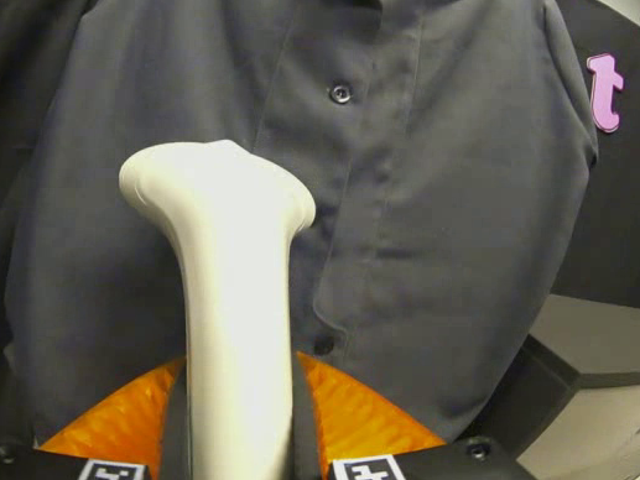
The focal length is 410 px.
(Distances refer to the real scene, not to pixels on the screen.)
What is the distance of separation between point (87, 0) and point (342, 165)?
3.875 ft

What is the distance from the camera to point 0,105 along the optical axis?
64.0 cm

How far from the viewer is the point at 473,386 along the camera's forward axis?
31.2cm

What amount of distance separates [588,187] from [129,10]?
1.292m

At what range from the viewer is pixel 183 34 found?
25.4 centimetres

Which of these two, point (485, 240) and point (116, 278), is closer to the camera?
point (116, 278)

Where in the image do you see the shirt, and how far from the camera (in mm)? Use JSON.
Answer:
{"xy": [420, 142], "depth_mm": 287}

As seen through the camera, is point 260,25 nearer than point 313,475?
No

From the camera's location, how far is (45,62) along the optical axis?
756 mm

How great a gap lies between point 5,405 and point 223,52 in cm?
119.2

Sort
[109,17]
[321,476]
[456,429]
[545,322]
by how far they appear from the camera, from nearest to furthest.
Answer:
[321,476] → [109,17] → [456,429] → [545,322]

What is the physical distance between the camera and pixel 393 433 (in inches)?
3.81

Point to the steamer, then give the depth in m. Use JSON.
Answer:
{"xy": [234, 314], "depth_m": 0.118}

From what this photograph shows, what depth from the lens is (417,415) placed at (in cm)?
31.1

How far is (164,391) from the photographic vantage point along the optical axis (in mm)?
111

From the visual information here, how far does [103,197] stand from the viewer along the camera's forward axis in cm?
24.7

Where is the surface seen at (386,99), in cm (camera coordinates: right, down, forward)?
(5.3, -11.6, 28.0)

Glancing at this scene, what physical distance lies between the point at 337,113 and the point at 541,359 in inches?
11.28

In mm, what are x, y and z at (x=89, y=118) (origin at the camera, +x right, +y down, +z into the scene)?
(-156, -94, 232)
